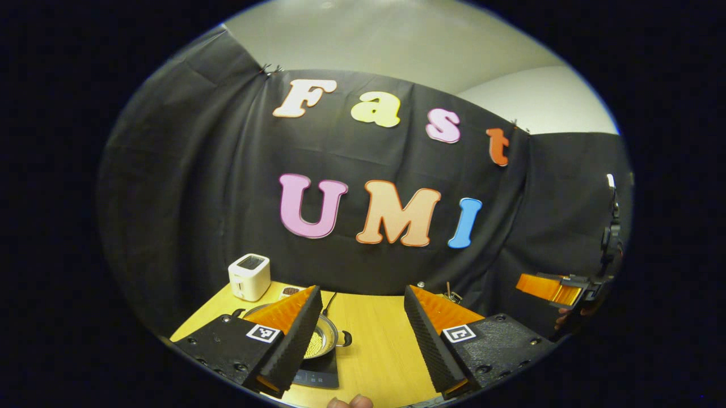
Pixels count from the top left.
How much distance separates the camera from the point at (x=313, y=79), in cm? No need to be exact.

About 72 cm.

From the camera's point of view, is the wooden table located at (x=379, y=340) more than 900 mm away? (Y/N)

N.

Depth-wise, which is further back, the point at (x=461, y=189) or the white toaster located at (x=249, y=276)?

The point at (x=461, y=189).

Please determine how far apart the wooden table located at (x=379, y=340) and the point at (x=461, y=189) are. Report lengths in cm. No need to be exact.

About 84 cm.

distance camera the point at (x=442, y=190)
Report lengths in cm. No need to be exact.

About 80 cm.

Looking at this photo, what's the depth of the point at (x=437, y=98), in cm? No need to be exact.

About 77 cm.

